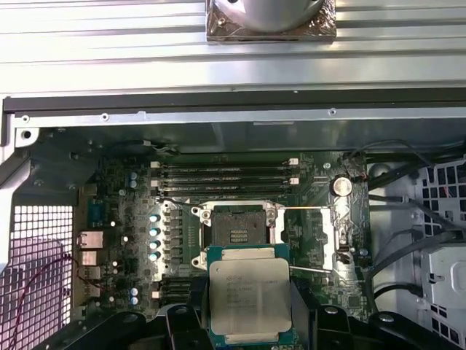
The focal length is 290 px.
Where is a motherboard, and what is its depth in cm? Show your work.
Location: (161, 208)
Edge pixels: (80, 234), (370, 235)
Size in the image = √((370 - 80)² + (235 - 234)²) = 290 px
Physical size ≈ 30.1 cm
Depth = focal length · physical size / size in the image = 290 · 30.1 / 290 = 30.1 cm
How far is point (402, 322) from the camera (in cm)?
10.2
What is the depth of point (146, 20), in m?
0.358
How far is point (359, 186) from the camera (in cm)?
31.7
